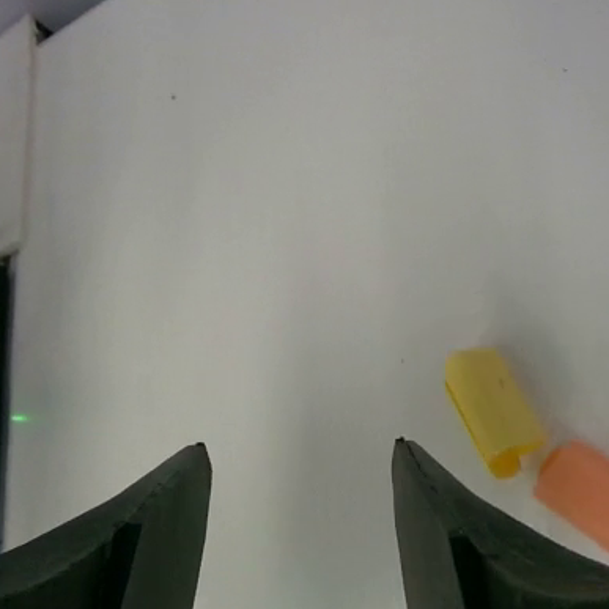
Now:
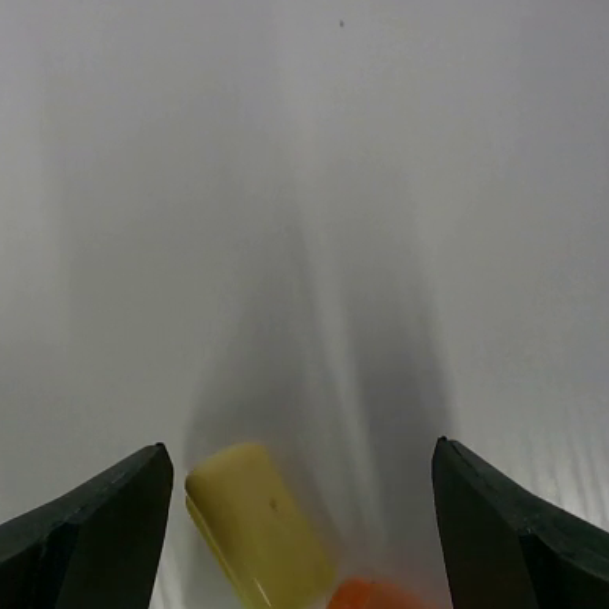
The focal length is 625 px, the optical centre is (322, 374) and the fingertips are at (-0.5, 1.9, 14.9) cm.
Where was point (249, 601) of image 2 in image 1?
[482, 448]
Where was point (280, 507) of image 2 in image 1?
[506, 384]
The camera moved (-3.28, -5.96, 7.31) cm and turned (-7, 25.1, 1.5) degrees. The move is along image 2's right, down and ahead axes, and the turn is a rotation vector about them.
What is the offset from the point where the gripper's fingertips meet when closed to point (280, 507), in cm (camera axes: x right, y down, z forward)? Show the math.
Match in image 1: (506, 384)
Lens distortion: small
With the camera's turn undone = (506, 384) rotated by (7, -25.1, -1.5) degrees = (226, 306)
Parallax in y = 306 − 507 = -201 px
Pixels from centre = 306 − 374 = -68 px
Depth = (focal length × move down − pixels from centre × move ahead) / parallax = (625 × (-5.96) − (-68) × 7.31) / (-201) = (-3725 − (-497.08)) / (-201) = -3227.92 / (-201) = 16.1 cm
Right of the camera = (x − centre x) × depth / focal length = (280 − 322) × 16.1 / 625 = -1.1 cm
Down from the camera = (y − centre y) × depth / focal length = (507 − 374) × 16.1 / 625 = 3.4 cm
From the fingertips = (right, down, depth) − fingertips = (-1.1, 3.4, 16.1) − (-0.5, 1.9, 14.9) = (-0.6, 1.5, 1.2) cm
Is that point where the fingertips would close? maybe
